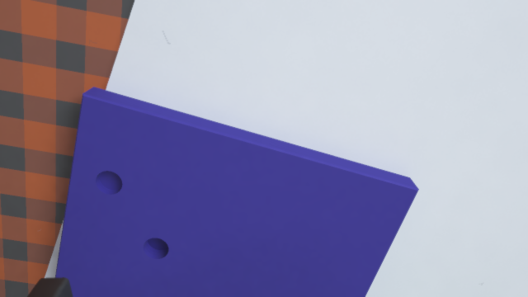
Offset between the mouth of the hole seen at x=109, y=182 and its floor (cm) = 0.4
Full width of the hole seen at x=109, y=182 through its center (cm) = 0.9
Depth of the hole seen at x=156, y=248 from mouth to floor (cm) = 0.6
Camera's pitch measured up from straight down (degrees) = 22
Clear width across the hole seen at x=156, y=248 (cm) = 1.0
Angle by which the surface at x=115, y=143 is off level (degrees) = 0
